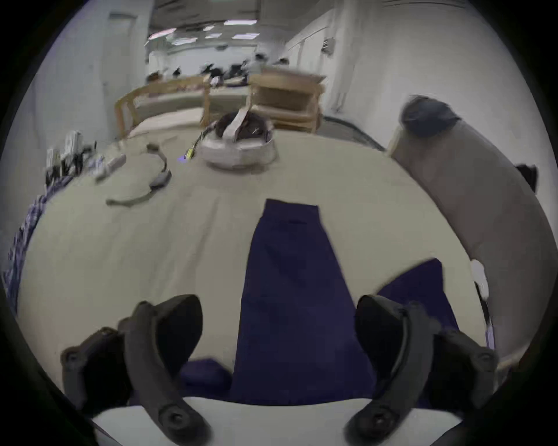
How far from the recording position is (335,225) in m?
0.292

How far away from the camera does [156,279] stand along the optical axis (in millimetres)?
174

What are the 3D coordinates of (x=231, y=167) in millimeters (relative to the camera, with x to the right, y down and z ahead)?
(-108, -127, 352)

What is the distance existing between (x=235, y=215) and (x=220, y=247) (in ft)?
0.218

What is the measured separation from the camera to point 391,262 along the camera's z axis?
254 mm

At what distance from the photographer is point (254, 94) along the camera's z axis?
932 millimetres

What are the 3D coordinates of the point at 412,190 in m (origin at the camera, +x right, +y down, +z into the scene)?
(0.504, -0.127, 0.485)

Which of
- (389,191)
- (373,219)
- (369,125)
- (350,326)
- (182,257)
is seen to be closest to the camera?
(350,326)

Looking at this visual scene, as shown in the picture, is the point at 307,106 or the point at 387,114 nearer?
the point at 307,106

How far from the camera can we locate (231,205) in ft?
0.932

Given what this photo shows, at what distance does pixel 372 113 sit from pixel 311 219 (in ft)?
10.548

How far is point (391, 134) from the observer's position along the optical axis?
192.8 cm

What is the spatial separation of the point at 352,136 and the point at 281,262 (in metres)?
2.972

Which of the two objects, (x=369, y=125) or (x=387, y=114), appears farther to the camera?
(x=369, y=125)

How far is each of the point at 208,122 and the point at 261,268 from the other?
0.878m

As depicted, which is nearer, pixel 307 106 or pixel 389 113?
pixel 307 106

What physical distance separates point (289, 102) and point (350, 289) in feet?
4.143

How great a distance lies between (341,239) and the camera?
0.271 metres

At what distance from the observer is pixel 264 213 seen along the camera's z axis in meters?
0.283

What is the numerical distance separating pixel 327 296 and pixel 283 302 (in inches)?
2.36

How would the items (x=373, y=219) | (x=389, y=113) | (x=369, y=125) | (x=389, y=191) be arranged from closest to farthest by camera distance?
(x=373, y=219) < (x=389, y=191) < (x=389, y=113) < (x=369, y=125)

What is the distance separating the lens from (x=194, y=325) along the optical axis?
0.077 meters

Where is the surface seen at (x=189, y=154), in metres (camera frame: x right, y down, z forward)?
(-0.245, -0.191, 0.387)
